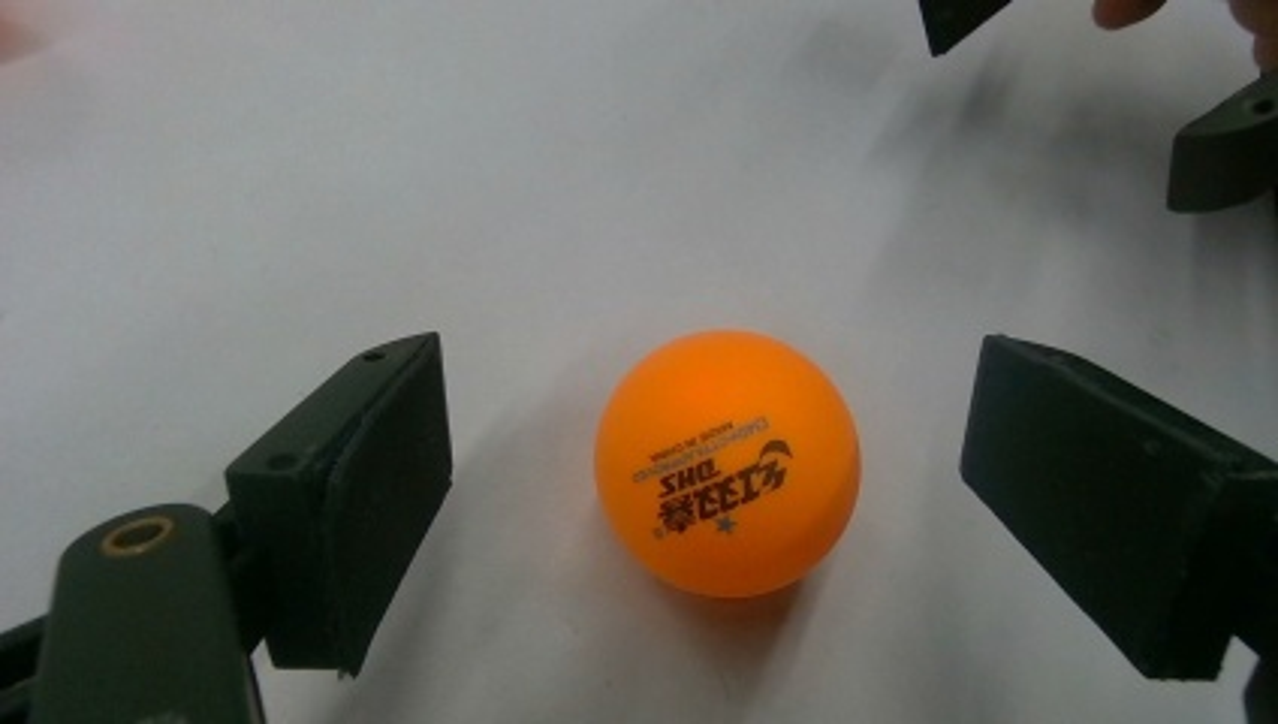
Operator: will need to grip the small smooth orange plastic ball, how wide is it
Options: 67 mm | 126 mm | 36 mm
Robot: 36 mm
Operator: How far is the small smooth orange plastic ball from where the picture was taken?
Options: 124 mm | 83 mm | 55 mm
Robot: 83 mm
